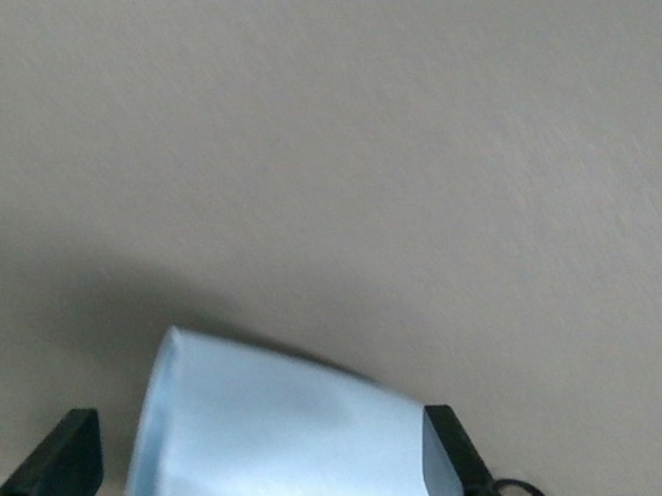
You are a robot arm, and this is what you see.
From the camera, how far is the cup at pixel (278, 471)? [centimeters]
17.4 cm
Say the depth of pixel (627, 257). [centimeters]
24.3 cm
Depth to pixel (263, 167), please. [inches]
7.9 in
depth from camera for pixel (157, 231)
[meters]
0.197 m
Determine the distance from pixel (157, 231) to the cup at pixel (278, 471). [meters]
0.092 m
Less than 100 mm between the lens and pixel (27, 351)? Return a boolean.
False
